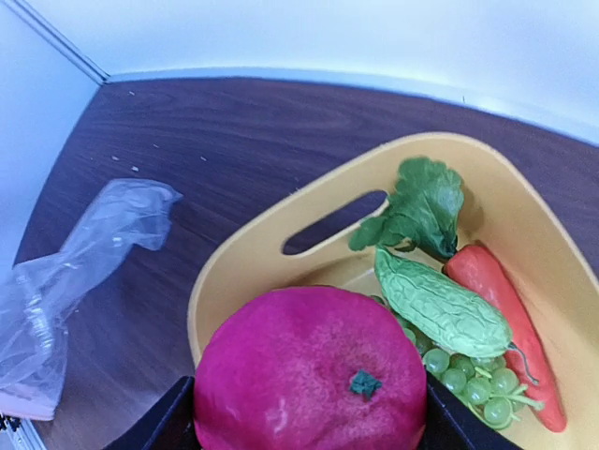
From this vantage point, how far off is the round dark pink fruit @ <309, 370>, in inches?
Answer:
2.7 inches.
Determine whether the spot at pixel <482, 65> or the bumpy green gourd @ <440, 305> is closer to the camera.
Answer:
The bumpy green gourd @ <440, 305>.
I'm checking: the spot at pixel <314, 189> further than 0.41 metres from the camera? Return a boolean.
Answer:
False
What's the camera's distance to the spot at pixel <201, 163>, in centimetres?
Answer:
38.1 centimetres.
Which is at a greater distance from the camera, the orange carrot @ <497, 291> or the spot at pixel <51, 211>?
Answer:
The spot at pixel <51, 211>.
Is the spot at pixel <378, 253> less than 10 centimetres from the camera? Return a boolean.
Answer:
False
